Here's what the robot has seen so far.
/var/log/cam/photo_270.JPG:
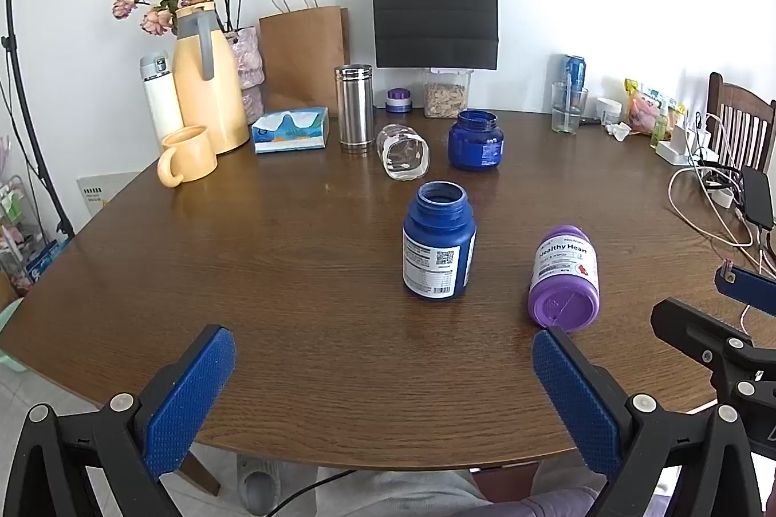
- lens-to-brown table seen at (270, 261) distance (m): 0.369
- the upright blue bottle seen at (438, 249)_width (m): 0.062
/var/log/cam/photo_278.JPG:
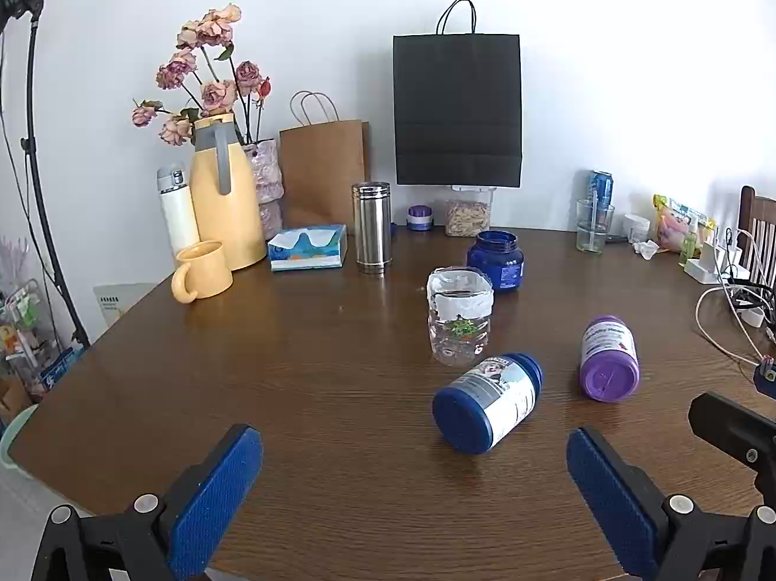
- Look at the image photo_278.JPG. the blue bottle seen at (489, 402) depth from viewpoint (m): 0.261
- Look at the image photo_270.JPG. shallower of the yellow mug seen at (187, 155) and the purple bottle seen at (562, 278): purple bottle
